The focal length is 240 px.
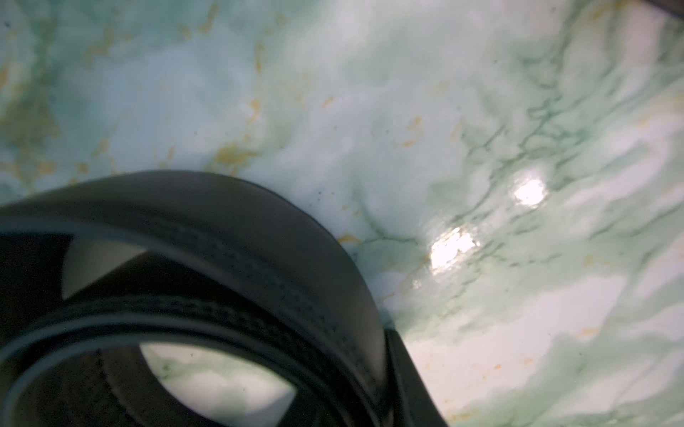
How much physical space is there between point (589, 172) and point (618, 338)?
0.070 meters

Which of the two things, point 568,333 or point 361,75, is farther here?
point 568,333

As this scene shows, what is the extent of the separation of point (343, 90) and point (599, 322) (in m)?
0.123

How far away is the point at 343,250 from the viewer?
0.082 meters

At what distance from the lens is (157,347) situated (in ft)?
0.329

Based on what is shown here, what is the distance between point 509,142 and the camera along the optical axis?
71 millimetres

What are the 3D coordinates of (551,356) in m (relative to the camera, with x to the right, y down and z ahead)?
(0.081, 0.056, 0.097)

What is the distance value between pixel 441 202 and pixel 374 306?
4.2 cm

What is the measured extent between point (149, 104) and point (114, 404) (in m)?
0.109

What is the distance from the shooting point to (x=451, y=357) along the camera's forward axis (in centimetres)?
9.9

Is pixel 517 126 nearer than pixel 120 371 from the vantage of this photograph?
Yes

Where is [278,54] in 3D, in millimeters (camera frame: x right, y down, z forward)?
(-20, -39, 64)

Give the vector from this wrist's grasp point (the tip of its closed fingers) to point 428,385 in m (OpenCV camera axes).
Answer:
(0.032, 0.021, 0.009)

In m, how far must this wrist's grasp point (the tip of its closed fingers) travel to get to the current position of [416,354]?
0.026

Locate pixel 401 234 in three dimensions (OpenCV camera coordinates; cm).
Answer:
(1.6, 0.8, 8.1)

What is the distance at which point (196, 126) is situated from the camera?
71mm

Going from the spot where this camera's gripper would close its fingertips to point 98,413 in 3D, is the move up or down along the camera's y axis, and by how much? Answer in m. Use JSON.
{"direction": "down", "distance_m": 0.022}

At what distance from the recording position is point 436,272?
0.086 m

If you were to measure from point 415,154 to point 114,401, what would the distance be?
0.144 metres

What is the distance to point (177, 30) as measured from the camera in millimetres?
63

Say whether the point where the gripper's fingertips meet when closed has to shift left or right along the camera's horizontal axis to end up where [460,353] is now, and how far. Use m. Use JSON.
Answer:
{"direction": "right", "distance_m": 0.043}

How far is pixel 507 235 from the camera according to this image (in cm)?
8.0

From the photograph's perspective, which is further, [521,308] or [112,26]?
[521,308]

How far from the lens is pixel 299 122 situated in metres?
0.070

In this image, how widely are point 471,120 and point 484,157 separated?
11 millimetres
